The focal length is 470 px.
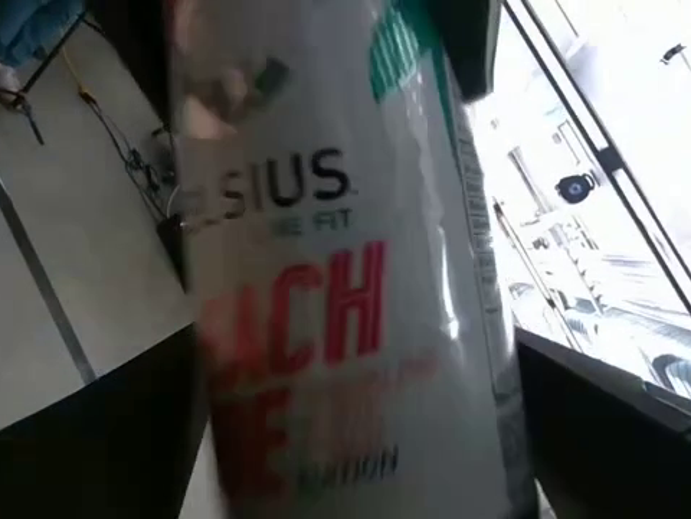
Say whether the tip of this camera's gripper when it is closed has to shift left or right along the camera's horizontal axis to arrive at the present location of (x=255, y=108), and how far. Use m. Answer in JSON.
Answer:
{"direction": "left", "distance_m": 0.017}

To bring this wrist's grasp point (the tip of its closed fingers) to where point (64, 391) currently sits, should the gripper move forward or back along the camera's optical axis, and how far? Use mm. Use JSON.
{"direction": "forward", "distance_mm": 1455}

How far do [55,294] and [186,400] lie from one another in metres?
2.00

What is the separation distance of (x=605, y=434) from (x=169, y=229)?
2935 millimetres

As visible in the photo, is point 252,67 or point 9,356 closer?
point 252,67

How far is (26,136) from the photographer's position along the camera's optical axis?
204.9 centimetres

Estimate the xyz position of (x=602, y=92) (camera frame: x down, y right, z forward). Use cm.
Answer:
(-99.0, 152.4, 282.5)

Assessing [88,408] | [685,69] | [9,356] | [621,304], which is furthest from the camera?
[621,304]

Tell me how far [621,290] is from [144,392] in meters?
3.57

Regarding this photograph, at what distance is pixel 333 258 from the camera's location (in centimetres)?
6.5

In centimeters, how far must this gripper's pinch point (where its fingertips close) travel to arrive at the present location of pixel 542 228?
361.0

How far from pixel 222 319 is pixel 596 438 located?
6.2 centimetres

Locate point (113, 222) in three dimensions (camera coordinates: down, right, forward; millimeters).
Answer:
(-193, -1220, 2369)

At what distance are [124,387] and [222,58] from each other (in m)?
0.05

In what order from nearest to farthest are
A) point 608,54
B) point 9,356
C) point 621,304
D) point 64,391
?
point 9,356 < point 64,391 < point 608,54 < point 621,304

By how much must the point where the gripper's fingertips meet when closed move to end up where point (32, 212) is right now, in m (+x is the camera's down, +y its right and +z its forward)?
(-0.212, -1.301, 1.734)

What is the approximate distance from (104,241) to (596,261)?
301.7cm

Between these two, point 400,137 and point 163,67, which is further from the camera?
point 163,67

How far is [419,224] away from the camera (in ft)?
0.22

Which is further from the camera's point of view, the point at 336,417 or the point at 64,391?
the point at 64,391

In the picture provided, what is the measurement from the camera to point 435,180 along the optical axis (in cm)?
7.0

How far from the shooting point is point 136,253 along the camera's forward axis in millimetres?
2436

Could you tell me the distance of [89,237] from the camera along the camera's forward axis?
2.13 meters

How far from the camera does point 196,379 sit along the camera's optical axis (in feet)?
0.28

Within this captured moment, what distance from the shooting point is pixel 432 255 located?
6.8 cm

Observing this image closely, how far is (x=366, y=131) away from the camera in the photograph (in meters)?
0.07

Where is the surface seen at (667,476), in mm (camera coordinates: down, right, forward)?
(28, 42, 63)
